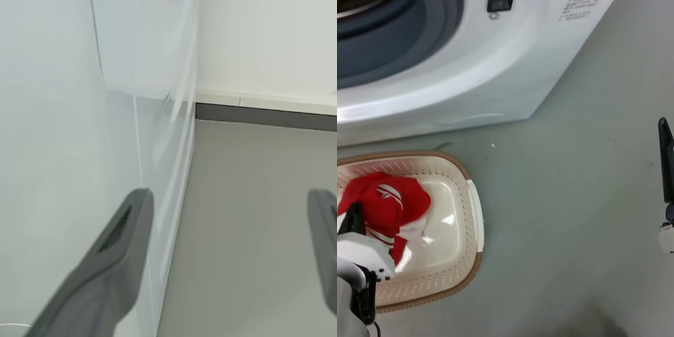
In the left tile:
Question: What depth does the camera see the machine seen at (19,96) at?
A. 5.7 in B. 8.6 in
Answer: B

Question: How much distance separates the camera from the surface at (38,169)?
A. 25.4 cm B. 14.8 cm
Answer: A

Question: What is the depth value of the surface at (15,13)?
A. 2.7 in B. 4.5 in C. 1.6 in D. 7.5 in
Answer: D

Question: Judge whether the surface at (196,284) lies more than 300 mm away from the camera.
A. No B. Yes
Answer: B

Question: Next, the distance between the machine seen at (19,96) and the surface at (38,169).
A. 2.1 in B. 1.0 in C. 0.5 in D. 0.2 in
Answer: A

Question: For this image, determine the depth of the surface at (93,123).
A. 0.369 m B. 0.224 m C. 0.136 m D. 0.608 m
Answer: B

